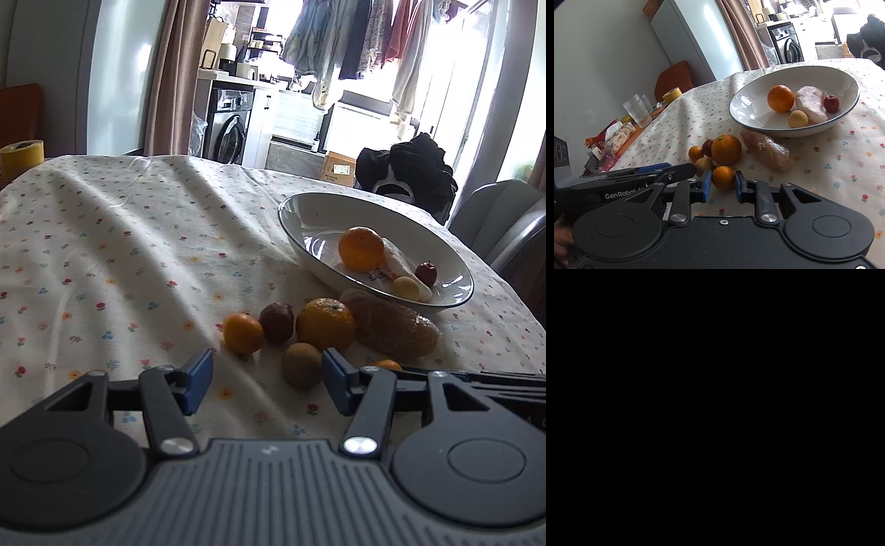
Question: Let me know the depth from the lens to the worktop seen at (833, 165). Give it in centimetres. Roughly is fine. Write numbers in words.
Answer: twelve centimetres

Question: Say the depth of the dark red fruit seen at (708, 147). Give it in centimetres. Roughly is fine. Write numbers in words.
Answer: twenty-one centimetres

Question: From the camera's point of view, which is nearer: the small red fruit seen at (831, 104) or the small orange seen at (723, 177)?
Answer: the small orange

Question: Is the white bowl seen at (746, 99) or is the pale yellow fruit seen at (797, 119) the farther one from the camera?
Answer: the white bowl

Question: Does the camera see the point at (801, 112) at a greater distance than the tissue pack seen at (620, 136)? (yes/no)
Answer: no

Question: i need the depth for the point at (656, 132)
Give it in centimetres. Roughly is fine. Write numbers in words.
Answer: forty centimetres

